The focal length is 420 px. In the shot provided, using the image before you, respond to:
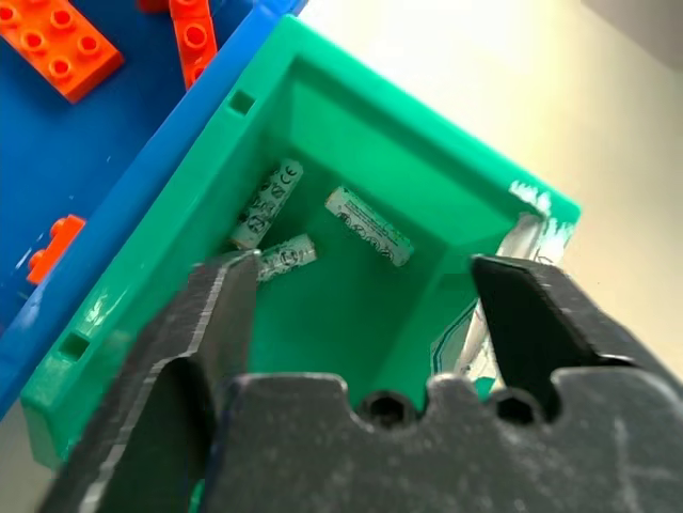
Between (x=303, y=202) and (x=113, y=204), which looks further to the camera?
(x=303, y=202)

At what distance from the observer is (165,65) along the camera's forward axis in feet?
0.69

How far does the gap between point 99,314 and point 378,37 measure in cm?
20.0

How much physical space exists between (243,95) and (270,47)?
1.8 centimetres

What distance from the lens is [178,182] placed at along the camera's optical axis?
12.2cm

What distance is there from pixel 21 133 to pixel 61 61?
3.9 cm

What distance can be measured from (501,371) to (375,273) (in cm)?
13.1

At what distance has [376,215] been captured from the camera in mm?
217

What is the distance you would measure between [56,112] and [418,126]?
6.93 inches

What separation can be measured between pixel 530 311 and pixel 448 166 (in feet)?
0.27

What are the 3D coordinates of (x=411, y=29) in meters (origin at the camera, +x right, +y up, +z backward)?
(0.043, 0.128, -0.237)

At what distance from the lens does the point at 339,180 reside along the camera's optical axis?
21.6 centimetres

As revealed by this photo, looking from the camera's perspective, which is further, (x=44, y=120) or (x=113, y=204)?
(x=44, y=120)

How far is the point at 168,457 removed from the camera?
60 millimetres

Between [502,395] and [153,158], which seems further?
[153,158]

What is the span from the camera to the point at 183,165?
123mm

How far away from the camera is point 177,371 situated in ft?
0.20

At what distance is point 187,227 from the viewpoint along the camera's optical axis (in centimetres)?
12.5

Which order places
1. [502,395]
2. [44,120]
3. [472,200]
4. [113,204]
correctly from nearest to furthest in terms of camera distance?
[502,395] < [113,204] < [472,200] < [44,120]

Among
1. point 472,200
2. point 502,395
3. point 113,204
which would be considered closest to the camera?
point 502,395

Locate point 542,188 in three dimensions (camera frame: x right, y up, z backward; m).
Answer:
(0.070, 0.023, -0.141)

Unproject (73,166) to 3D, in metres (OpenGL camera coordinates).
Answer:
(-0.126, 0.043, -0.200)

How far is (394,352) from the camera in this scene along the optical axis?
0.705ft
